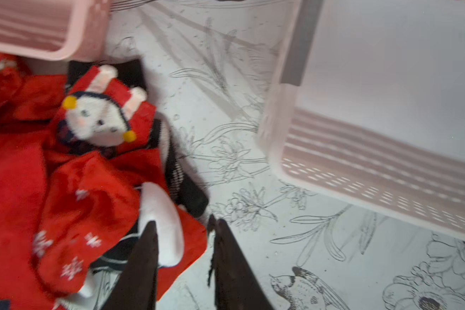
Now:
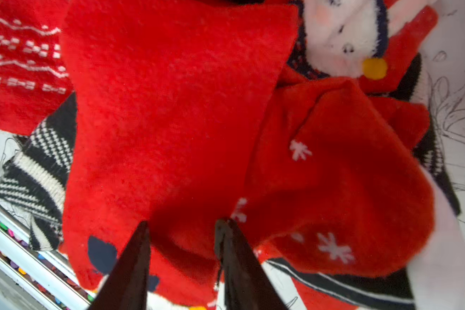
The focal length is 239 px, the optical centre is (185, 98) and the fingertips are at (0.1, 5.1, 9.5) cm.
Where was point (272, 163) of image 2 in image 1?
[58, 210]
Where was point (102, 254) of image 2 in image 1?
out of view
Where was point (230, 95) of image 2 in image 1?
[19, 181]
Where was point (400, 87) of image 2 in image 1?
[150, 141]
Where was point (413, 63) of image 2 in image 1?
[154, 127]
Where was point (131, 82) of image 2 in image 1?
out of view
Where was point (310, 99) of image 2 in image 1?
[76, 168]
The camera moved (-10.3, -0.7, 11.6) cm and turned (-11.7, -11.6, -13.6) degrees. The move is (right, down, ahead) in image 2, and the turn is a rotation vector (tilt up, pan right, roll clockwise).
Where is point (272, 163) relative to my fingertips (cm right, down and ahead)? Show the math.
Same point in image 1: (58, 210)
Lens distortion: small
With the camera's turn undone = (58, 210) rotated by (11.7, 11.6, 13.6) degrees = (106, 126)
Parallax in x = 106 − 272 = -166 px
Pixels from centre = 106 − 185 = -79 px
Depth = (focal length × move right − pixels from centre × move ahead) ÷ parallax = (239 × (-10.3) − (-79) × 11.6) ÷ (-166) = (-2461.7 − (-916.4)) ÷ (-166) = -1545.3 ÷ (-166) = 9.3 cm
Right of the camera = (x − centre x) × depth ÷ focal length = (272 − 185) × 9.3 ÷ 239 = 3.4 cm
Down from the camera = (y − centre y) × depth ÷ focal length = (163 − 98) × 9.3 ÷ 239 = 2.5 cm
Offset = (right, down, depth) − fingertips = (3.4, 2.5, 9.3) − (0.1, 5.1, 9.5) = (3.3, -2.6, -0.2) cm
If I closed now, would that point be between the fingertips? no
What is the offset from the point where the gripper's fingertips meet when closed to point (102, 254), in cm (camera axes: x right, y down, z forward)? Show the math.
Same point in image 1: out of view, so can't triangulate
Depth by eye ≈ 11.5 cm
Right of the camera ≈ -4.0 cm
Down from the camera ≈ 7.0 cm
Offset = (right, down, depth) − fingertips = (-4.0, 7.0, 11.5) − (0.1, 5.1, 9.5) = (-4.1, 1.9, 2.0) cm
If I closed now, would that point be between the fingertips? no
